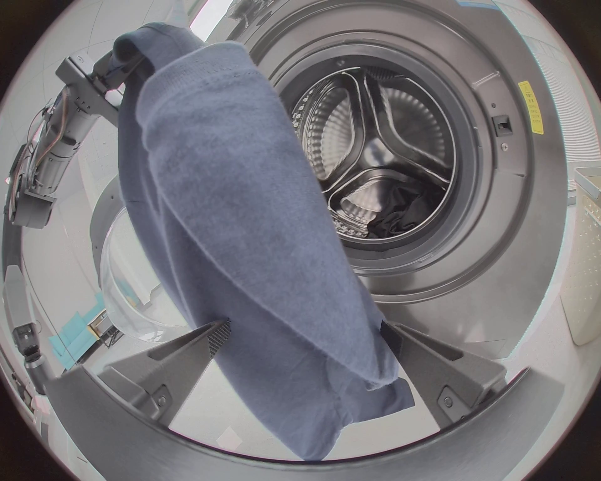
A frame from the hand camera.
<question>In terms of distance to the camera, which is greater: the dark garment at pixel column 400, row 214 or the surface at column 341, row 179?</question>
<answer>the surface at column 341, row 179</answer>
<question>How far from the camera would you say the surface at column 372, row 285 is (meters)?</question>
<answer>0.270 metres</answer>
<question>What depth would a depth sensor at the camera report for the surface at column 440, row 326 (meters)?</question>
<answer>0.216 metres</answer>
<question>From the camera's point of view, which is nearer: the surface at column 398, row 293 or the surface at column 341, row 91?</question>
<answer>the surface at column 398, row 293</answer>
